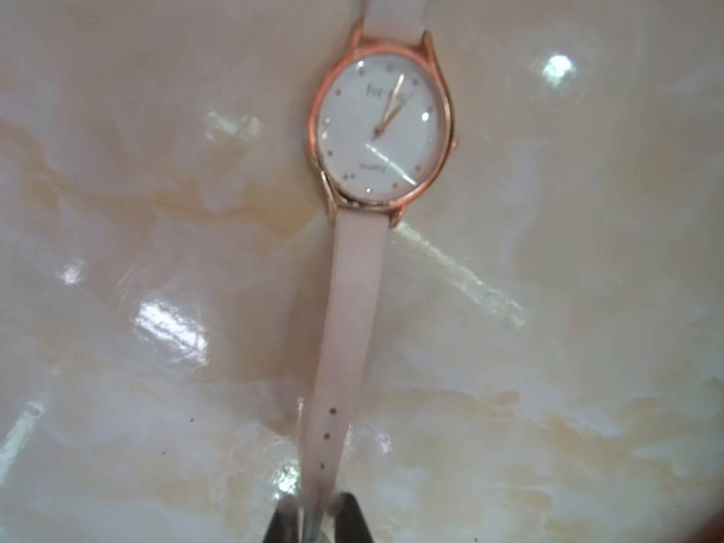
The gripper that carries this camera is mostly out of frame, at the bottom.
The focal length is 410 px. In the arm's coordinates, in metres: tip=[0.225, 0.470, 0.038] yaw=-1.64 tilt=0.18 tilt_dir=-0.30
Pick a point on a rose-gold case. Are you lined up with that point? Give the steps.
Rose-gold case: pixel (363, 47)
Spot straight below the gripper: (306, 474)
Error right in the image: about 0.011 m
Error up in the image: about 0.098 m
Image right, in the arm's axes = (cos(yaw), sin(yaw)) = (cos(-1.64), sin(-1.64)) = (-0.069, -0.998)
Image up, in the arm's axes = (-sin(yaw), cos(yaw)) = (0.998, -0.069)
Move = error right * image right + error up * image up = 0.011 * (-0.069, -0.998) + 0.098 * (0.998, -0.069) = (0.097, -0.018) m
Goal = tip + move = (0.225, 0.470) + (0.097, -0.018) = (0.322, 0.452) m
Length of the move = sqrt(0.097^2 + (-0.018)^2) = 0.099 m
Lined up (within 0.02 m)? 0.099 >= 0.02, so no
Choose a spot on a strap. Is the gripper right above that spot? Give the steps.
Strap: pixel (403, 24)
Spot straight below the gripper: (306, 474)
Error right in the image: about 0.019 m
Error up in the image: about 0.103 m
Image right, in the arm's axes = (cos(yaw), sin(yaw)) = (cos(-1.64), sin(-1.64)) = (-0.069, -0.998)
Image up, in the arm's axes = (-sin(yaw), cos(yaw)) = (0.998, -0.069)
Move = error right * image right + error up * image up = 0.019 * (-0.069, -0.998) + 0.103 * (0.998, -0.069) = (0.101, -0.026) m
Goal = tip + move = (0.225, 0.470) + (0.101, -0.026) = (0.326, 0.444) m
Length of the move = sqrt(0.101^2 + (-0.026)^2) = 0.104 m
Lined up (within 0.02 m)? 0.104 >= 0.02, so no
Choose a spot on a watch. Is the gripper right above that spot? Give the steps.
Watch: pixel (379, 129)
Spot straight below the gripper: (306, 474)
Error right in the image: about 0.015 m
Error up in the image: about 0.083 m
Image right, in the arm's axes = (cos(yaw), sin(yaw)) = (cos(-1.64), sin(-1.64)) = (-0.069, -0.998)
Image up, in the arm's axes = (-sin(yaw), cos(yaw)) = (0.998, -0.069)
Move = error right * image right + error up * image up = 0.015 * (-0.069, -0.998) + 0.083 * (0.998, -0.069) = (0.082, -0.021) m
Goal = tip + move = (0.225, 0.470) + (0.082, -0.021) = (0.307, 0.449) m
Length of the move = sqrt(0.082^2 + (-0.021)^2) = 0.085 m
Lined up (within 0.02 m)? 0.085 >= 0.02, so no
